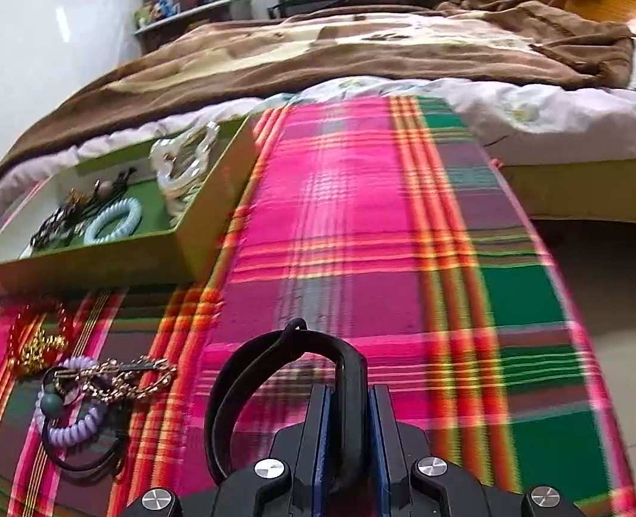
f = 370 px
> What's the front-to-back distance from pixel (493, 202) to pixel (343, 72), relative to the camera?
40.2 cm
> From where the camera is, is pixel (36, 292) the more distant one compared to pixel (315, 363)? Yes or no?
yes
> Tell me the distance from the viewpoint to pixel (360, 218).
20.9 cm
> Please estimate how far pixel (315, 363) lies from pixel (493, 202).
14.4 cm
